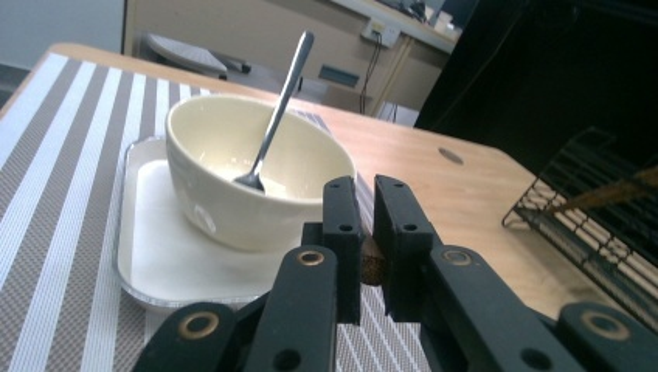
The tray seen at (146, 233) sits 19.9 cm from the camera.
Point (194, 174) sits 16.8 cm from the camera.
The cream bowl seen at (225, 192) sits 16.6 cm from the camera.
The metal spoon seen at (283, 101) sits 25.7 cm from the camera.
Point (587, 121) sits 128.1 cm from the camera.
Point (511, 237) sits 40.8 cm from the camera.
